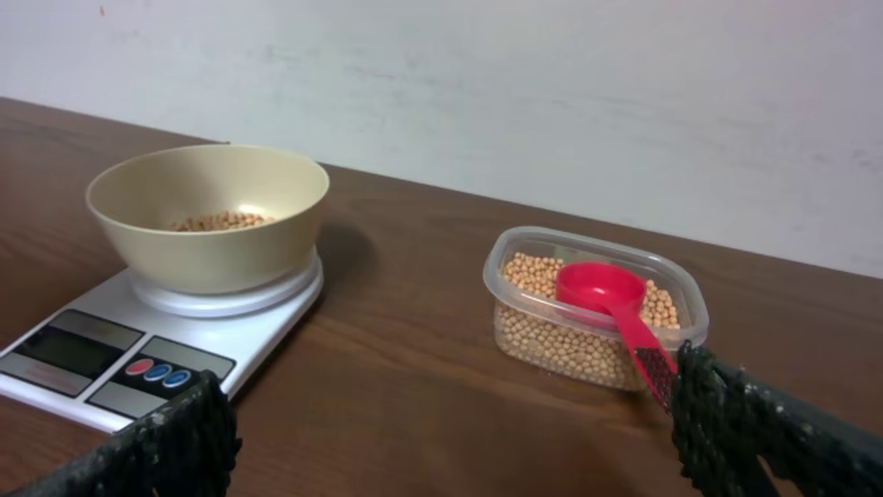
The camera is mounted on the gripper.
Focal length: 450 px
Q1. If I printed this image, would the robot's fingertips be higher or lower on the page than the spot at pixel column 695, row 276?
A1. lower

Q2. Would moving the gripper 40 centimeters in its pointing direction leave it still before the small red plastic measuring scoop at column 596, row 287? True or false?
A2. false

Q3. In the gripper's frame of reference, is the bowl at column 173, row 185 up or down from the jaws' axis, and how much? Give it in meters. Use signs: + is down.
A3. 0.040

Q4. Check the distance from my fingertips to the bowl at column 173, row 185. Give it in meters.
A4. 0.378

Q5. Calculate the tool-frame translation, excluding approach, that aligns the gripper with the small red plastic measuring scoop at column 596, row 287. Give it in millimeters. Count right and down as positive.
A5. (120, 100)

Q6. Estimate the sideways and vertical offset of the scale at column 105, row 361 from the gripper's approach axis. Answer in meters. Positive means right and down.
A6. (-0.214, 0.114)

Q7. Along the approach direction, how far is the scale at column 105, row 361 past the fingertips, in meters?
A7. 0.156

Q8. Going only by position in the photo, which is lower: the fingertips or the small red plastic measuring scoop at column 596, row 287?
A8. the fingertips

